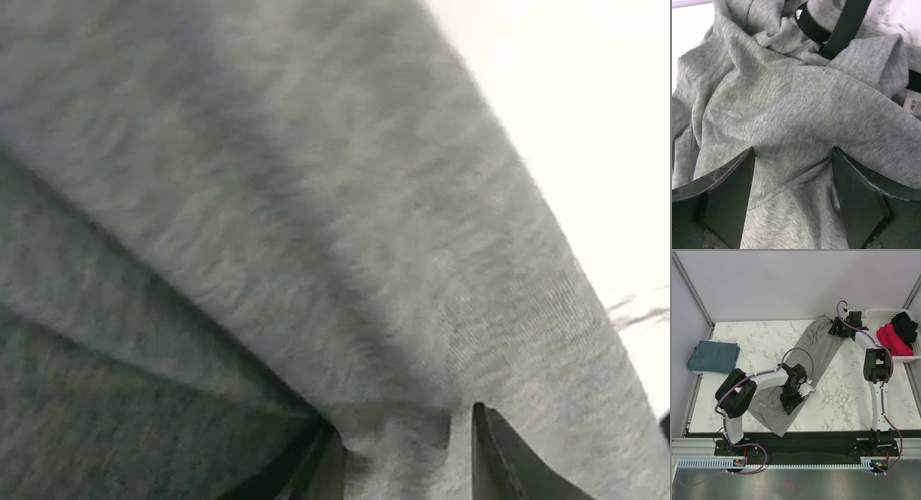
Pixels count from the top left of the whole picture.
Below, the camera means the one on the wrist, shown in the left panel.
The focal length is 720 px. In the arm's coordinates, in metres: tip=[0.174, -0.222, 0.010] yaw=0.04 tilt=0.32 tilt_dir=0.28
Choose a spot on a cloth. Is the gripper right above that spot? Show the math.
Cloth: pixel (180, 167)
Going straight down, the gripper lands at: (403, 423)
Gap right in the picture ≈ -0.029 m
Gap up in the picture ≈ 0.067 m
Picture right, in the arm's axes = (cos(yaw), sin(yaw)) = (cos(0.04), sin(0.04)) = (0.999, 0.040)
Picture up, in the arm's axes = (-sin(yaw), cos(yaw)) = (-0.040, 0.999)
Move = gap right × picture right + gap up × picture up = -0.029 × (0.999, 0.040) + 0.067 × (-0.040, 0.999) = (-0.032, 0.066) m
New position = tip + move = (0.174, -0.222) + (-0.032, 0.066) = (0.142, -0.156) m
Distance to move = √((-0.032)² + 0.066²) = 0.073 m
Lined up (within 0.02 m)? 0.073 ≥ 0.02, so no
